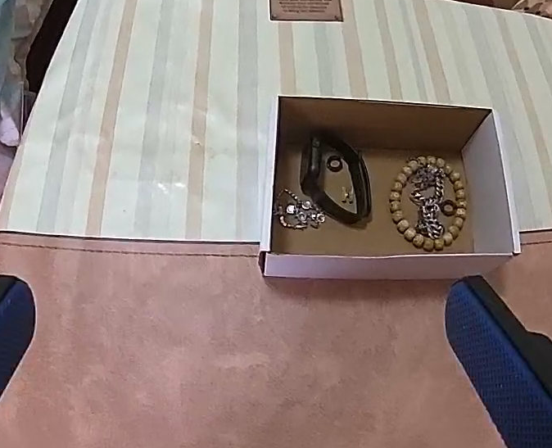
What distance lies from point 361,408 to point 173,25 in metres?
0.389

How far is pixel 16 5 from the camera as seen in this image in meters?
0.479

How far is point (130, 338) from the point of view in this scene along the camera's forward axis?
365 mm

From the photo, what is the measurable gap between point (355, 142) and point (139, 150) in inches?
7.27

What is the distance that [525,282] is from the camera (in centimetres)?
39.1

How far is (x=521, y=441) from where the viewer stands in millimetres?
81

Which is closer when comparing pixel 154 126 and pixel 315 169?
pixel 315 169

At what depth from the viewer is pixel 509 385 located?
0.087 m

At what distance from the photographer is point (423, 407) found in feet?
1.169

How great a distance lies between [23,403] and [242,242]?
0.219m

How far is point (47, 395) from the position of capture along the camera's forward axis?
345 mm

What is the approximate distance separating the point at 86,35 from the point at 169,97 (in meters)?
0.123

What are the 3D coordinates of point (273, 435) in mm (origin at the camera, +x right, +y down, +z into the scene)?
(0, 156, 347)

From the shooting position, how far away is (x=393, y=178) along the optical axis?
0.416m

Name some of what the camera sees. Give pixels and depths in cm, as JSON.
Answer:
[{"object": "box", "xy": [385, 183], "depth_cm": 41.5}, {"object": "table", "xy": [151, 109], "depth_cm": 43.2}]

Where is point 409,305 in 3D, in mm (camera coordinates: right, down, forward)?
(104, 66, 383)

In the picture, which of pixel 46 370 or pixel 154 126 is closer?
pixel 46 370

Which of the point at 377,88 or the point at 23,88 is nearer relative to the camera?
the point at 377,88
